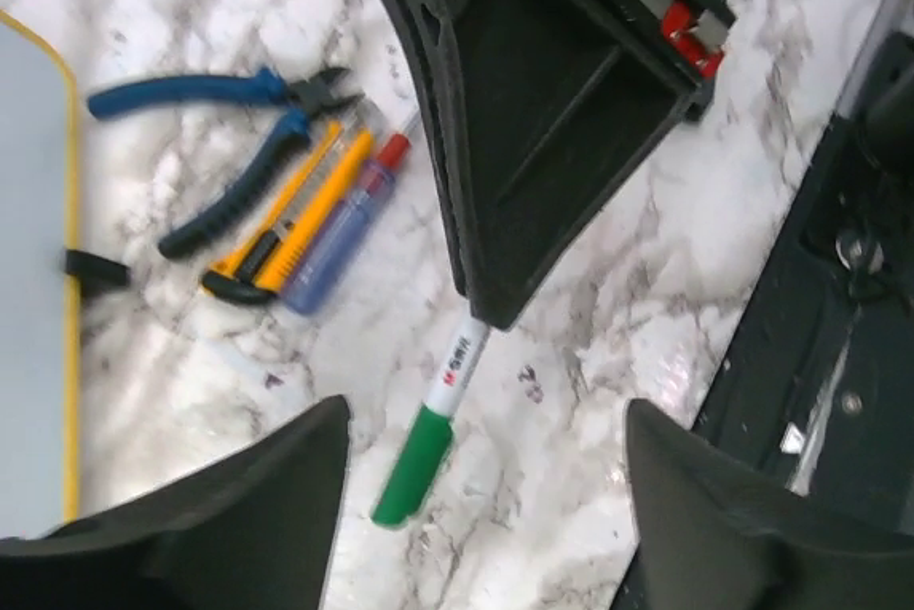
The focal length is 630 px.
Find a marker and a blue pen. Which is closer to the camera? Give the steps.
Marker: at (434, 422), depth: about 19.0 cm
Blue pen: at (351, 214), depth: about 34.6 cm
Depths: 19.0 < 34.6
Closer: marker
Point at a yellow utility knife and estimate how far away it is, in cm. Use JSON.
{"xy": [295, 206], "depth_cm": 34.6}
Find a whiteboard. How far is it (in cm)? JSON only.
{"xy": [32, 262], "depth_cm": 29.4}
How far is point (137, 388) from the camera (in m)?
0.320
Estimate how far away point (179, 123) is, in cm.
37.0
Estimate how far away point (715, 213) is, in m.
0.392
